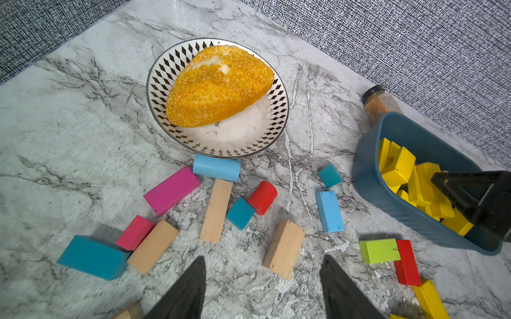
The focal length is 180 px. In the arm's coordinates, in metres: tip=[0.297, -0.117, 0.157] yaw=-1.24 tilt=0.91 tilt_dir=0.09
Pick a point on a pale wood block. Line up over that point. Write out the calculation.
Pale wood block: pixel (283, 254)
Where the gripper would land: (226, 251)
Offset right in the picture ~ 0.064 m
Offset up in the picture ~ -0.003 m
Picture right, in the arm's axes = (cos(yaw), sin(yaw)) = (cos(-1.24), sin(-1.24)) = (0.325, -0.946)
Picture up, in the arm's axes = (-sin(yaw), cos(yaw)) = (0.946, 0.325)
Move = offset right * picture right + offset up * picture up = 0.064 * (0.325, -0.946) + (-0.003) * (0.946, 0.325) = (0.018, -0.062) m
New position = tip + move = (0.297, -0.117) + (0.018, -0.062) = (0.315, -0.179) m
Distance to move = sqrt(0.018**2 + (-0.062)**2) = 0.065 m
Lined up before the move (within 0.02 m)? 0.065 >= 0.02, so no
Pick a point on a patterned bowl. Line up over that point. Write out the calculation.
Patterned bowl: pixel (237, 137)
Where the gripper would land: (226, 251)
Offset right in the picture ~ 0.004 m
Offset up in the picture ~ 0.150 m
Picture right, in the arm's axes = (cos(yaw), sin(yaw)) = (cos(-1.24), sin(-1.24)) = (0.325, -0.946)
Picture up, in the arm's axes = (-sin(yaw), cos(yaw)) = (0.946, 0.325)
Move = offset right * picture right + offset up * picture up = 0.004 * (0.325, -0.946) + 0.150 * (0.946, 0.325) = (0.143, 0.045) m
New position = tip + move = (0.297, -0.117) + (0.143, 0.045) = (0.440, -0.072) m
Distance to move = sqrt(0.143**2 + 0.045**2) = 0.150 m
Lined up before the move (within 0.02 m)? 0.150 >= 0.02, so no
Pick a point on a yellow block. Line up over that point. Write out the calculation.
Yellow block: pixel (426, 294)
Where the gripper would land: (226, 251)
Offset right in the picture ~ 0.295 m
Offset up in the picture ~ -0.057 m
Picture right, in the arm's axes = (cos(yaw), sin(yaw)) = (cos(-1.24), sin(-1.24)) = (0.325, -0.946)
Picture up, in the arm's axes = (-sin(yaw), cos(yaw)) = (0.946, 0.325)
Move = offset right * picture right + offset up * picture up = 0.295 * (0.325, -0.946) + (-0.057) * (0.946, 0.325) = (0.042, -0.298) m
New position = tip + move = (0.297, -0.117) + (0.042, -0.298) = (0.339, -0.415) m
Distance to move = sqrt(0.042**2 + (-0.298)**2) = 0.301 m
Lined up before the move (within 0.02 m)? 0.301 >= 0.02, so no
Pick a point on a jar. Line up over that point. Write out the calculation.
Jar: pixel (378, 100)
Where the gripper would land: (226, 251)
Offset right in the picture ~ 0.279 m
Offset up in the picture ~ 0.258 m
Picture right, in the arm's axes = (cos(yaw), sin(yaw)) = (cos(-1.24), sin(-1.24)) = (0.325, -0.946)
Picture up, in the arm's axes = (-sin(yaw), cos(yaw)) = (0.946, 0.325)
Move = offset right * picture right + offset up * picture up = 0.279 * (0.325, -0.946) + 0.258 * (0.946, 0.325) = (0.335, -0.180) m
New position = tip + move = (0.297, -0.117) + (0.335, -0.180) = (0.632, -0.297) m
Distance to move = sqrt(0.335**2 + (-0.180)**2) = 0.380 m
Lined up before the move (within 0.02 m)? 0.380 >= 0.02, so no
